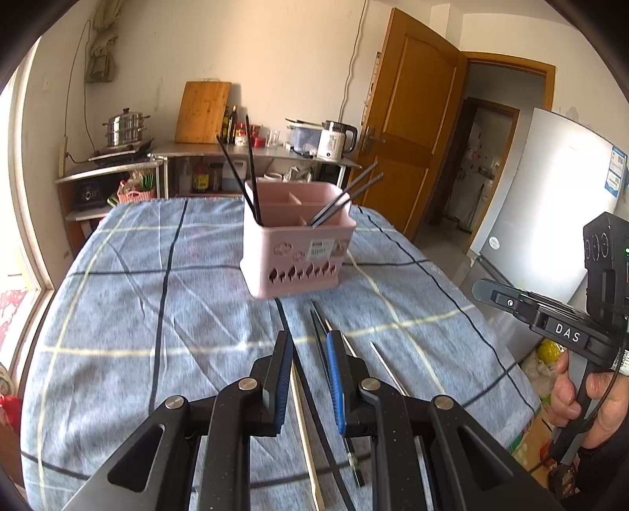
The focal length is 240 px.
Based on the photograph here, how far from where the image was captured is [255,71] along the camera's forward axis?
112.8 cm

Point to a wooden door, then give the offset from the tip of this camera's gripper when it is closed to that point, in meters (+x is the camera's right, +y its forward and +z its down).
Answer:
(409,118), offset (0.663, 1.158, -1.096)

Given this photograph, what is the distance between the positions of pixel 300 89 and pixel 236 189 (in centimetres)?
83.8

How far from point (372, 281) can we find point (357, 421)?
0.36 metres

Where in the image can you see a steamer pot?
[123,128]

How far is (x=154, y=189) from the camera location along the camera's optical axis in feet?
3.37

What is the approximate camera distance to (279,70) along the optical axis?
117.1cm

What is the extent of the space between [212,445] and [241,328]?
0.794 feet

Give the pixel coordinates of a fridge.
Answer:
(550, 189)

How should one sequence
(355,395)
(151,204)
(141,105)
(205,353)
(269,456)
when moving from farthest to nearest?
(141,105) → (151,204) → (205,353) → (269,456) → (355,395)

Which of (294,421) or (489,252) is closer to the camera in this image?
(294,421)

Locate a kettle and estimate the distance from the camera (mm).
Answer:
(334, 140), 1194 mm

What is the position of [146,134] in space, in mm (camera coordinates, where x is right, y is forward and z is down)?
(-1099, 1121, -937)

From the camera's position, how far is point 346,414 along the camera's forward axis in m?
0.07

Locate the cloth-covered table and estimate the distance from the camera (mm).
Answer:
(117, 315), 242 mm

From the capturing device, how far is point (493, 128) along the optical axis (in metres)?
2.09

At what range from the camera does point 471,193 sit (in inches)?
121.09

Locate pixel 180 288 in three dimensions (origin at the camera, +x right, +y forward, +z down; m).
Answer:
(-0.187, 0.309, 0.020)

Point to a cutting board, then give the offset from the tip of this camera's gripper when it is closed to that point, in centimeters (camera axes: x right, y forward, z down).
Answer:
[202, 112], offset (-68.8, 102.3, -105.8)

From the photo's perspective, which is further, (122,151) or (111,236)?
(122,151)

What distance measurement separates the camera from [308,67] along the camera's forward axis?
3.941ft

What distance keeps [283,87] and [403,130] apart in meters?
0.86

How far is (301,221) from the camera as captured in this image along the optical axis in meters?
0.33
